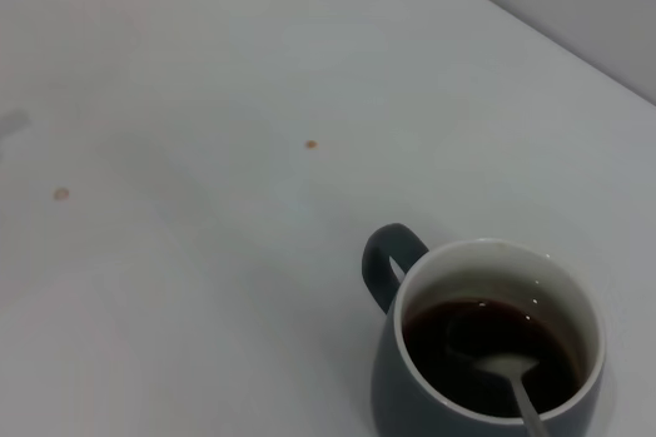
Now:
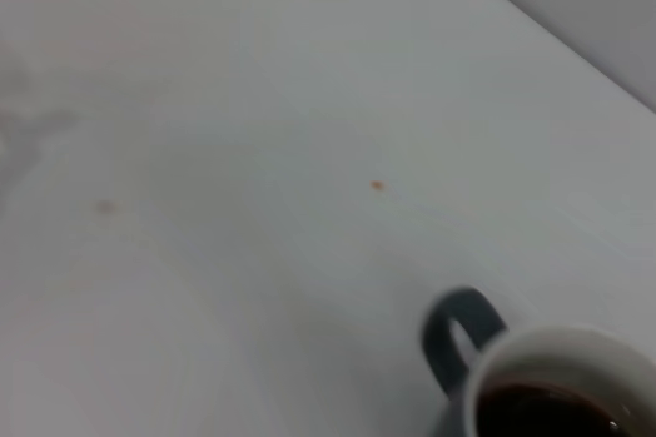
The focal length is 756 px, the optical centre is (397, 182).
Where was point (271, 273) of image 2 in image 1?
[225, 230]
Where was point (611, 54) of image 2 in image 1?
out of view
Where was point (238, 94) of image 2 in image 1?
[179, 72]
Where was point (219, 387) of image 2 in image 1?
[188, 333]
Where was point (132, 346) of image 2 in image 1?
[106, 307]
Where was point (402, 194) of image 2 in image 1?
[338, 147]
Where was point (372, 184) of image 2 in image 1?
[310, 141]
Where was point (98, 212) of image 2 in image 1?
[62, 194]
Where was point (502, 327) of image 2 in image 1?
[425, 252]
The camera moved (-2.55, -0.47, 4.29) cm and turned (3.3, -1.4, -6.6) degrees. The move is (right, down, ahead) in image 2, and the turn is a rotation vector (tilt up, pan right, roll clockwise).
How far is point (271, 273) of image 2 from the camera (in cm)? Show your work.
Match in image 1: (225, 230)
Lens distortion: small
Without the rotation = (225, 230) rotated by (-3.3, 1.4, 6.6) degrees = (237, 254)
Parallax in x = 237 - 271 = -34 px
Pixels from centre = 237 - 397 = -160 px
Depth = (focal length × move right - pixels from centre × move ahead) / parallax = (756 × (-2.55) - (-160) × 4.29) / (-34) = (-1927.8 - (-686.4)) / (-34) = -1241.4 / (-34) = 36.5 cm
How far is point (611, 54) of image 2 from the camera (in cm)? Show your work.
Match in image 1: out of view, so can't triangulate
Depth ≈ 48.8 cm
